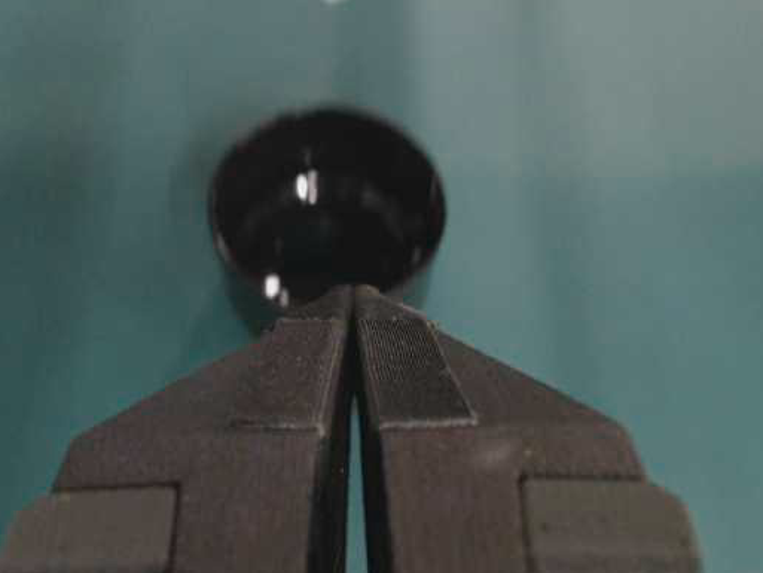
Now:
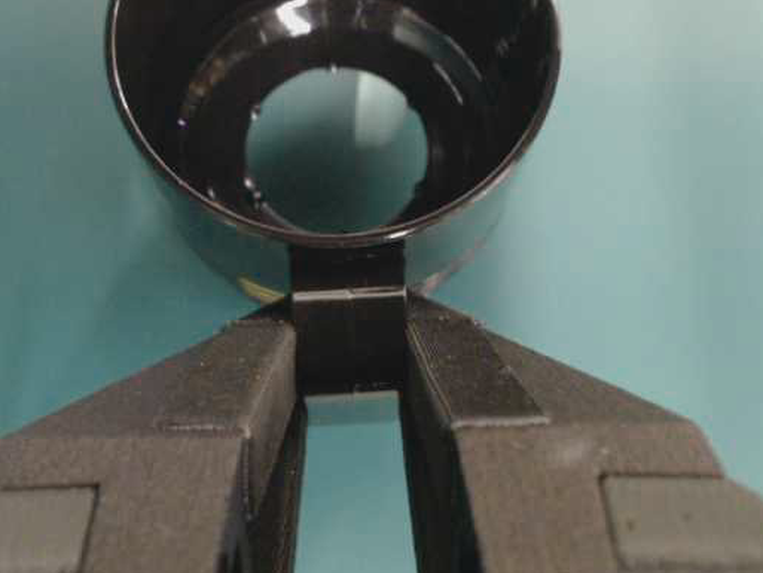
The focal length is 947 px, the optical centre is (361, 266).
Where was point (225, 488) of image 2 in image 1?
on the gripper
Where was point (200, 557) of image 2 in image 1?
on the gripper
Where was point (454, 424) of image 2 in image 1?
on the gripper
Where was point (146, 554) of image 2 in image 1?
on the gripper
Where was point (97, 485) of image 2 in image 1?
on the gripper
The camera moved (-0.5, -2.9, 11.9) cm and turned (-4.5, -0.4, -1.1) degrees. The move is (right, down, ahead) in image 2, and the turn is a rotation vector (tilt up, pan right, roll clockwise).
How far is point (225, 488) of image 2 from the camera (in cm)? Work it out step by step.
Match in image 1: it moves with the camera, so can't triangulate
Depth by eye ≈ 8.8 cm
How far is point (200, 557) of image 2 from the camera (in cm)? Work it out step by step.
Match in image 1: it moves with the camera, so can't triangulate
Depth by eye ≈ 8.1 cm
